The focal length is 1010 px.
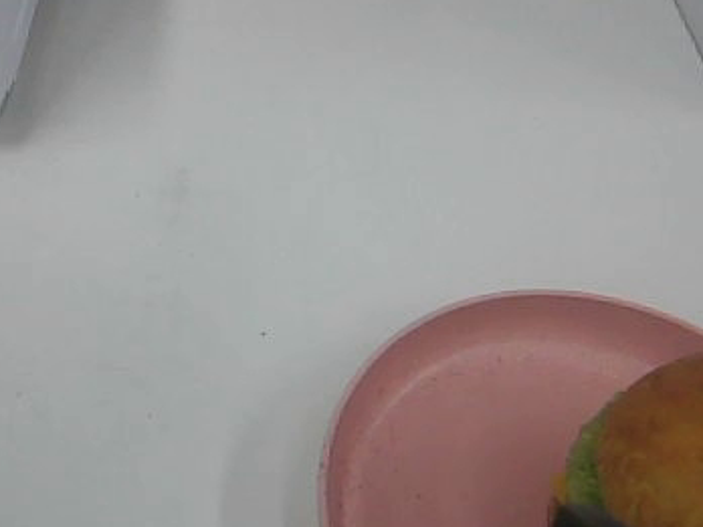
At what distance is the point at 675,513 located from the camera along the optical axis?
320mm

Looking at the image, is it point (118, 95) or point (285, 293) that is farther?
point (118, 95)

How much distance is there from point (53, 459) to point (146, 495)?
4.2cm

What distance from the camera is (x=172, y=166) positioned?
0.520m

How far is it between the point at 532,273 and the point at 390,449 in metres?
0.131

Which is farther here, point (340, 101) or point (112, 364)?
point (340, 101)

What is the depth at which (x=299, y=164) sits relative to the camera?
0.532m

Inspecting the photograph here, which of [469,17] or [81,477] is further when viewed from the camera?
[469,17]

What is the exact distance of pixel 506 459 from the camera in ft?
1.358

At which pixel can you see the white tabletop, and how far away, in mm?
(156, 301), 458 mm

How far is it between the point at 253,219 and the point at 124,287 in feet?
0.251

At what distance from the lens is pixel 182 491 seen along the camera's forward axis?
39.2 centimetres

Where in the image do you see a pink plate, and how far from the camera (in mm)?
(459, 485), 403 mm

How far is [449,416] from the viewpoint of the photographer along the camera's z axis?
424 mm

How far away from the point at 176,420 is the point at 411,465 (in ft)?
0.322

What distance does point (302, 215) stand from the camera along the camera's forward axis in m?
0.507

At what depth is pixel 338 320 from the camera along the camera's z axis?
462 mm

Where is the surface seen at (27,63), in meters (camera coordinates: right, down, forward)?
(-0.183, -0.113, 0.564)

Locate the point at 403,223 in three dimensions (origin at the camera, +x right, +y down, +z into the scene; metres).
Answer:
(0.025, -0.020, 0.510)
